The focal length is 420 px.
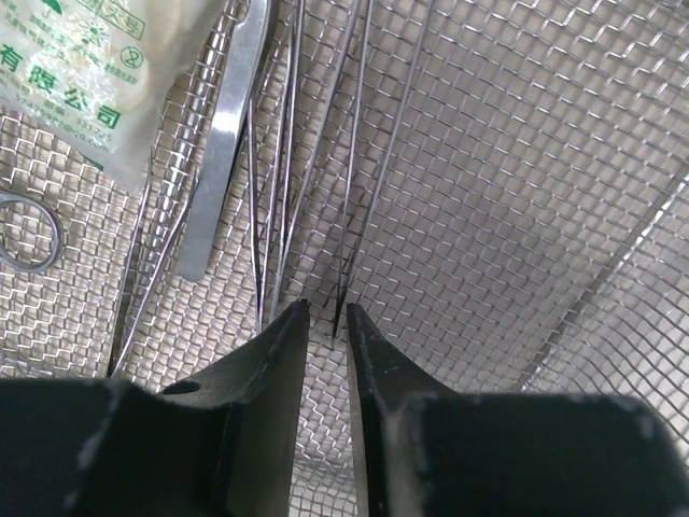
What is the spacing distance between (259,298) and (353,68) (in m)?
0.08

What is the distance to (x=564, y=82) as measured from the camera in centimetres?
12.5

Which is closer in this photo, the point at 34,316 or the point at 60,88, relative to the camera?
the point at 60,88

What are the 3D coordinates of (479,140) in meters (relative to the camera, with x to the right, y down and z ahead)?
(0.043, -0.038, 0.132)

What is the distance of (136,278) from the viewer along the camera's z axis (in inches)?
5.97

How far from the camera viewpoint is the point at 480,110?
129 millimetres

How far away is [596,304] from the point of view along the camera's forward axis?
15.4 cm

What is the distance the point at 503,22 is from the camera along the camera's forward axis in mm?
119

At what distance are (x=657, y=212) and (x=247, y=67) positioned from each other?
0.461 ft

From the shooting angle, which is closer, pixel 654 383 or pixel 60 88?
pixel 60 88

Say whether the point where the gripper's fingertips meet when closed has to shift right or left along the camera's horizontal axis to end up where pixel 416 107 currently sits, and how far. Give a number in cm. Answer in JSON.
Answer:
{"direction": "right", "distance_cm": 2.8}

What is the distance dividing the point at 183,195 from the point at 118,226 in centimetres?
2.7

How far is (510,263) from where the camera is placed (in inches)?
5.85

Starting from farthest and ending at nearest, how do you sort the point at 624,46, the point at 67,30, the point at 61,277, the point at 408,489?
the point at 61,277 > the point at 624,46 > the point at 67,30 > the point at 408,489

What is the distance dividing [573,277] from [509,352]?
3.7 centimetres

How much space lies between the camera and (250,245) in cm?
14.6

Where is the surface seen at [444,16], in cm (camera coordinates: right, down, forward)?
(2.9, -7.0, 11.9)

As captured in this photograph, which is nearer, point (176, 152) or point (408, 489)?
point (408, 489)

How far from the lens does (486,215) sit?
0.14 meters

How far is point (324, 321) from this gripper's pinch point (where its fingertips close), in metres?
0.01

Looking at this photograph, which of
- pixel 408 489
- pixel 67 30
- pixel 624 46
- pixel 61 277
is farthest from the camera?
pixel 61 277

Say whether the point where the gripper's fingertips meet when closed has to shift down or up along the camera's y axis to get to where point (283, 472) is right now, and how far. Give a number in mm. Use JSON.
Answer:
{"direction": "down", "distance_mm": 27}

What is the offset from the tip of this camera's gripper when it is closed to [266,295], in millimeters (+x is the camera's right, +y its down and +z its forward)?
(-22, -5, 5)

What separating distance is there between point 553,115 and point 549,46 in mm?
20

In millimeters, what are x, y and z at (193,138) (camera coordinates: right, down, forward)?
(-47, -38, 131)

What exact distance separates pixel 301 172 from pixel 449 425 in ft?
0.38

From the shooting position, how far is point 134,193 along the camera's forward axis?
13.5cm
